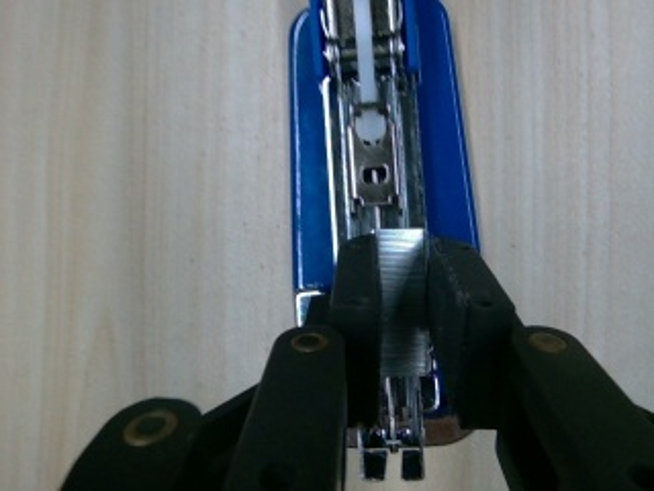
Find the distance between the staple strip seen at (401,297) and the camera.
A) 9.6 cm
B) 4.7 cm
-> A
How far off is the point at (417,291) from whoever took this picture?
A) 20.6 cm
B) 9.6 cm
C) 44.3 cm
-> B
Tell which is farther away: the point at (113,234) or the point at (569,291).
A) the point at (113,234)
B) the point at (569,291)
-> A
What depth would a depth sensor at the camera report for the point at (403,385)?
A) 9.5 cm
B) 4.4 cm
C) 20.5 cm
-> A
Please estimate how far the staple strip seen at (401,297) lies from the point at (417,291).
-> 0.4 cm
